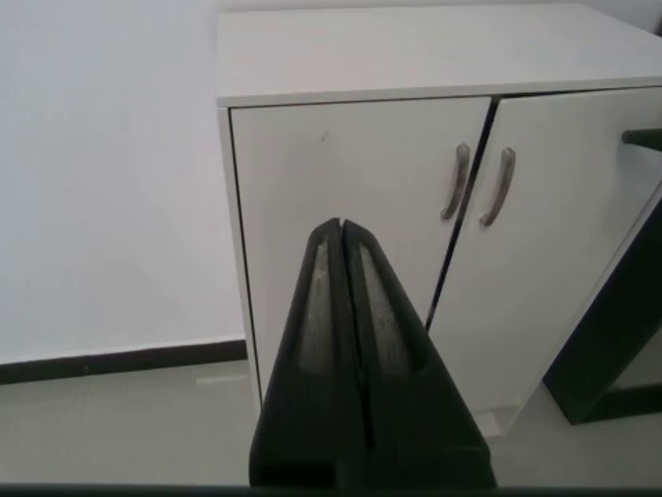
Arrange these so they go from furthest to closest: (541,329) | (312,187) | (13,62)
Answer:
(541,329) → (13,62) → (312,187)

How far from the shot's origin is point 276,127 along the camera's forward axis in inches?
14.69

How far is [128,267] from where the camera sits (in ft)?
2.526

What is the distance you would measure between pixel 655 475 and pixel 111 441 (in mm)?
1049

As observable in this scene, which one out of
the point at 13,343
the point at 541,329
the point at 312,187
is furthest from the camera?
the point at 13,343

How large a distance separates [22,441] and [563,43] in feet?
3.563

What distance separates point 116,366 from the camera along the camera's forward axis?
91.7cm

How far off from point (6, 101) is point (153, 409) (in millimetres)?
618

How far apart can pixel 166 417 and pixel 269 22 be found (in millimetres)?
753

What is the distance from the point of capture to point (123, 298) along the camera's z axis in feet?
2.674

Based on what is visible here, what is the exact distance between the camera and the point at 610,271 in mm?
611

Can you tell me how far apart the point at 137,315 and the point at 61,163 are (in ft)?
1.086

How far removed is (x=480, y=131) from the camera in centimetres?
42.7

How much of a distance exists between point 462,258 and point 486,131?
0.160 m

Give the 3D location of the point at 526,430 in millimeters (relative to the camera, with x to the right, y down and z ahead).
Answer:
(392, 368, 934)

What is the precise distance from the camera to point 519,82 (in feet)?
1.319

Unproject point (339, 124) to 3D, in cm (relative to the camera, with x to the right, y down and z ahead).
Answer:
(0.6, -10.4, 38.5)

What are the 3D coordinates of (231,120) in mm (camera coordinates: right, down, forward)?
(-82, -103, 360)

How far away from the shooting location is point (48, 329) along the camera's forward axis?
831 millimetres

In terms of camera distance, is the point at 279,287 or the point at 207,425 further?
the point at 207,425

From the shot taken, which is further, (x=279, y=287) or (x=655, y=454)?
(x=655, y=454)

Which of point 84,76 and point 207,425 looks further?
point 207,425

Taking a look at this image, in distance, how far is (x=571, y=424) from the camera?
927mm
